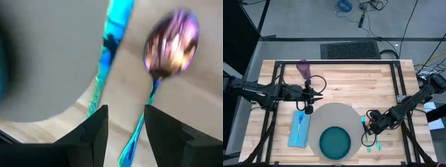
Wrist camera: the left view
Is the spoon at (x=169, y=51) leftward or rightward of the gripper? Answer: right
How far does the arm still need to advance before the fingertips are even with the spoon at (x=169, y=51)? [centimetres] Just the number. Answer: 4.6
